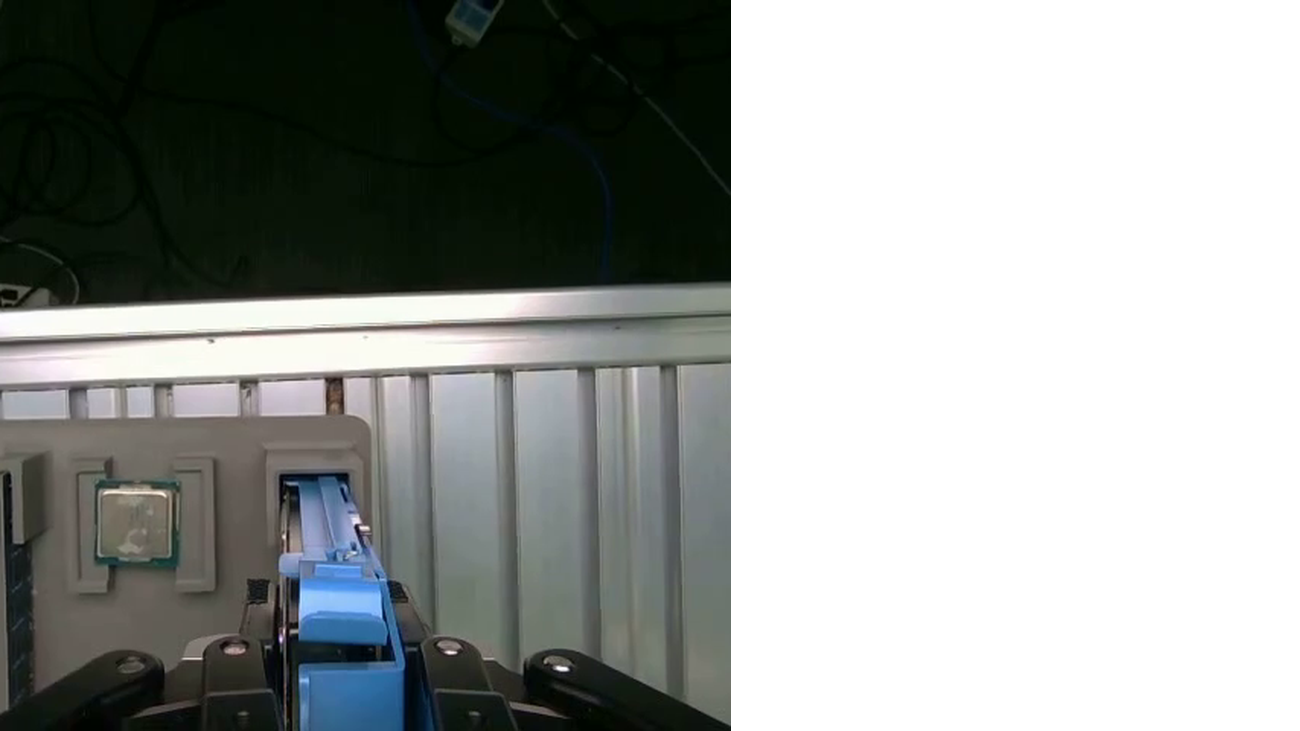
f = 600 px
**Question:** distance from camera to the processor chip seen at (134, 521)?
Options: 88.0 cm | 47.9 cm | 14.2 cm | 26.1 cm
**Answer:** 26.1 cm

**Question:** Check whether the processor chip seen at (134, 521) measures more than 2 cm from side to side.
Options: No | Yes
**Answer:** Yes

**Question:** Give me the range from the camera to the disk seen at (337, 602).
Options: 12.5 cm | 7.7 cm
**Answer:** 12.5 cm

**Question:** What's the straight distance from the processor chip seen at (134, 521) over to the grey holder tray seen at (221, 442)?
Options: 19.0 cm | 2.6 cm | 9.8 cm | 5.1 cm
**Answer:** 5.1 cm

